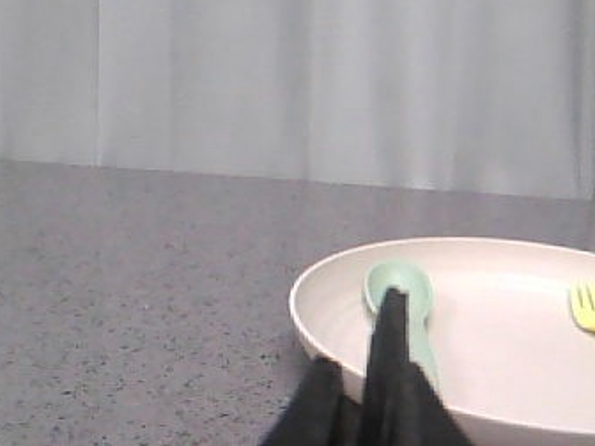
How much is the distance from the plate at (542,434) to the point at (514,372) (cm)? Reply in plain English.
A straight line from the plate at (542,434) to the point at (514,372) would be 10.6 centimeters long.

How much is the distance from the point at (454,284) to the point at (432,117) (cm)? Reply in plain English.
A straight line from the point at (454,284) to the point at (432,117) would be 29.5 centimeters long.

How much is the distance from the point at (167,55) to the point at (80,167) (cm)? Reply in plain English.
A straight line from the point at (167,55) to the point at (80,167) would be 12.7 centimeters long.

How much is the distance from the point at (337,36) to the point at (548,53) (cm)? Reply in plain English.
A straight line from the point at (337,36) to the point at (548,53) would be 18.2 centimeters long.

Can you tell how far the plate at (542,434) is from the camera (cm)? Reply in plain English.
Relative to the camera, the plate at (542,434) sits at a depth of 29.8 centimeters.

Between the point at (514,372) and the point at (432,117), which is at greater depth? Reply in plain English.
Between the point at (432,117) and the point at (514,372), the one that lies farther from the camera is the point at (432,117).

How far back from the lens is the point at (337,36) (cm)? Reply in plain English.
The estimated depth of the point at (337,36) from the camera is 73.9 centimeters.

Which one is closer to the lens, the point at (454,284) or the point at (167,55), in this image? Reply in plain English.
Comparing how far the point at (454,284) and the point at (167,55) are from the camera, the nearer is the point at (454,284).

